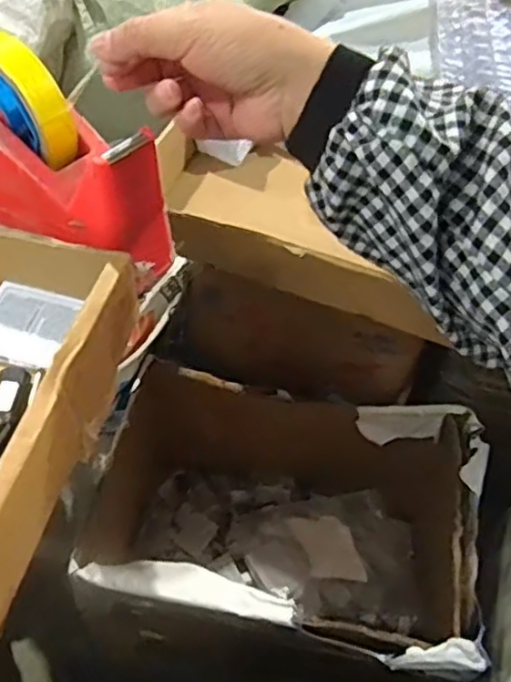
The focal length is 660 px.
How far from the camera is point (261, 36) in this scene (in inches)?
11.94

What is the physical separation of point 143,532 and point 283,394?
1.100 feet

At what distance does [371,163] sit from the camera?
0.285 m

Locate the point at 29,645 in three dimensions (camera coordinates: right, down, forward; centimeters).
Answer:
(-32.9, 44.0, 99.4)

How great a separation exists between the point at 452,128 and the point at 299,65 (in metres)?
0.077

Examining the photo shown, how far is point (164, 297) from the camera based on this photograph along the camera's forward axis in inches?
32.45

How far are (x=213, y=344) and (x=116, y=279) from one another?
55.5 centimetres

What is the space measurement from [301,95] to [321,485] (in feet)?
2.528

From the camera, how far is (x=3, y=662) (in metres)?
0.964

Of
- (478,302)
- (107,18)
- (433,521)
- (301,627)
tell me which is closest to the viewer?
(478,302)

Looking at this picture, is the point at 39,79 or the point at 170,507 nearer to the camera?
the point at 39,79

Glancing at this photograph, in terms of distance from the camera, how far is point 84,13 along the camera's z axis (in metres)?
1.166

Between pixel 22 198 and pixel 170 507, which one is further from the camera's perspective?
pixel 170 507

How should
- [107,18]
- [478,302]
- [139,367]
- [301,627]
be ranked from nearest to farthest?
[478,302] → [301,627] → [139,367] → [107,18]

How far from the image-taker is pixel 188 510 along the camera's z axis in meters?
0.998

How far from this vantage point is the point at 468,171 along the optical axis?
295 millimetres

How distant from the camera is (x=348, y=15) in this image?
122.9 cm

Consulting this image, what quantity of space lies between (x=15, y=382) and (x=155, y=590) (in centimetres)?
38.6

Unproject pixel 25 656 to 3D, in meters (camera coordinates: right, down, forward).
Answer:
(-0.331, 0.451, 0.983)

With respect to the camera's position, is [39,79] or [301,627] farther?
[301,627]

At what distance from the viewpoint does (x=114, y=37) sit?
1.043ft

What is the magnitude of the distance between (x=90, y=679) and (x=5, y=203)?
48.5 cm

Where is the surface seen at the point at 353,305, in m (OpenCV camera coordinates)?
(0.091, -0.033, 0.609)
